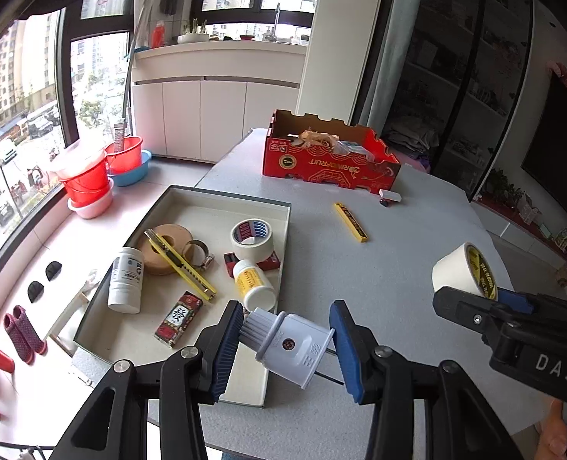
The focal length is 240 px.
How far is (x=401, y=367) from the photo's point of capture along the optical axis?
63 mm

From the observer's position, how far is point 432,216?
1.605ft

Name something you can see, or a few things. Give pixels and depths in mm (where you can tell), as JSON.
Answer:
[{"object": "brown roll", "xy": [151, 260], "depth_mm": 264}, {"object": "dark-rimmed tray", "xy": [282, 231]}, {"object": "small red box", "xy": [178, 318], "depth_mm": 222}, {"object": "white tape roll", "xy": [251, 239]}, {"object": "white electrical plug", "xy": [292, 345], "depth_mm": 99}, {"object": "yellow blade case", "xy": [351, 222], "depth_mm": 402}]

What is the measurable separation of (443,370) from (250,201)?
0.342m

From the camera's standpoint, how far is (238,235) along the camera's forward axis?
0.997 ft

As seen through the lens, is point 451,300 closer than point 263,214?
Yes

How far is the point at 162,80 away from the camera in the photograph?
1.124 m

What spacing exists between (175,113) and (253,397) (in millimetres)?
1555

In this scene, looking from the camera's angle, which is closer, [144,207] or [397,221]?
[397,221]

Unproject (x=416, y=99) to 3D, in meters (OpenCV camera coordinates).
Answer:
(0.831, -0.846, 1.154)

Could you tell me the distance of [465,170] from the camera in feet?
4.348

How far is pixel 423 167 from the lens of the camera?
1.037m

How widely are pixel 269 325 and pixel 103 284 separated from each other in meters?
0.232

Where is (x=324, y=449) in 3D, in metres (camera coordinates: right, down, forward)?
(0.039, 0.209, 0.151)

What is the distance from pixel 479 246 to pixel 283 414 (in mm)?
575

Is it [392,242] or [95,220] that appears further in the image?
[95,220]

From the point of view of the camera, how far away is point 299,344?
0.322 ft

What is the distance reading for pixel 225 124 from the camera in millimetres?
1278
